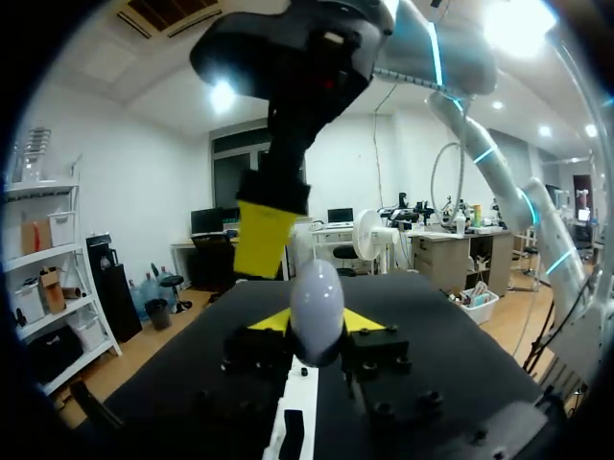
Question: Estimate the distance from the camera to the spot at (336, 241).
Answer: roughly 254 cm

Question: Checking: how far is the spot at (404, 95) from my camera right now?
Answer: roughly 210 cm

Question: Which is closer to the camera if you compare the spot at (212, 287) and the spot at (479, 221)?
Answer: the spot at (479, 221)

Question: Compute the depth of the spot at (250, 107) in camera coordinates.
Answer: roughly 230 cm

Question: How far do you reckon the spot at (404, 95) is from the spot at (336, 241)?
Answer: roughly 228 cm

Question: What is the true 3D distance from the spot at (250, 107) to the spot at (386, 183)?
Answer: roughly 223 cm

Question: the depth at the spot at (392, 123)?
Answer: roughly 264 cm

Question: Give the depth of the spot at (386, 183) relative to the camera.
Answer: roughly 276 cm

